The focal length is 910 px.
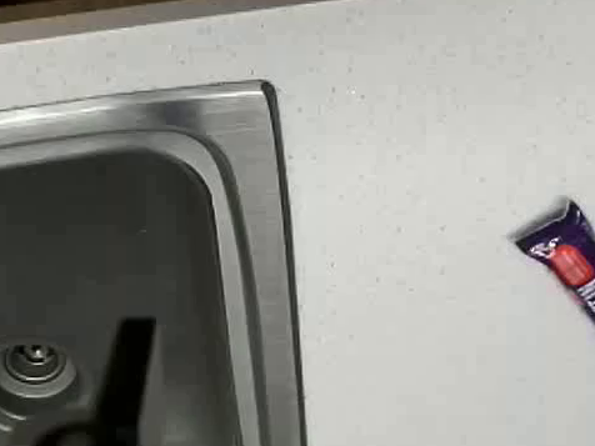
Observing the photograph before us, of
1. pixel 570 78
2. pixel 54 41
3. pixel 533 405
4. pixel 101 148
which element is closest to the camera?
pixel 54 41

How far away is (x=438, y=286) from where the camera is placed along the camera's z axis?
66.4cm

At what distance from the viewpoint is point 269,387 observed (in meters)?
0.683

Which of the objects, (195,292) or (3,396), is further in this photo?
(3,396)

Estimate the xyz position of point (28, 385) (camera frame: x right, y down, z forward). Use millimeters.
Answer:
(-255, 154, 843)

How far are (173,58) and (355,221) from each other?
0.561 ft

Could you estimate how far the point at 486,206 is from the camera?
2.080 ft

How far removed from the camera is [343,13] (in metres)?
0.541

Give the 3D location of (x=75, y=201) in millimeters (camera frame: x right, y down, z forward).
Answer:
(-177, -17, 716)

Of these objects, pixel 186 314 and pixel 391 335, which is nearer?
pixel 391 335

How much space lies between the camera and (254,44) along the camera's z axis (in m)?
0.540

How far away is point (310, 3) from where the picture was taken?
535 mm

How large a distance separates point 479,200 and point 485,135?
0.049 metres

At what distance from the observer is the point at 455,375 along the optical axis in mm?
714

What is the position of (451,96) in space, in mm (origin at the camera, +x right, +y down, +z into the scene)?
(96, -79, 584)

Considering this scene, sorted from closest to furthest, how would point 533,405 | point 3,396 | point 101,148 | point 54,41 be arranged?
point 54,41 < point 101,148 < point 533,405 < point 3,396

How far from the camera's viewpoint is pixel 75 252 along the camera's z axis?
0.740m

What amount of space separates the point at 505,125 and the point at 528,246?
9.6 centimetres

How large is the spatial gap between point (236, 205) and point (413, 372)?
0.690ft

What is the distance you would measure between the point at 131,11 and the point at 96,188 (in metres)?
0.209

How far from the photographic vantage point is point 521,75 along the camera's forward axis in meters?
0.586

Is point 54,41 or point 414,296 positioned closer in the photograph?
point 54,41

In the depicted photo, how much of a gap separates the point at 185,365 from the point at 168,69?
35.8cm
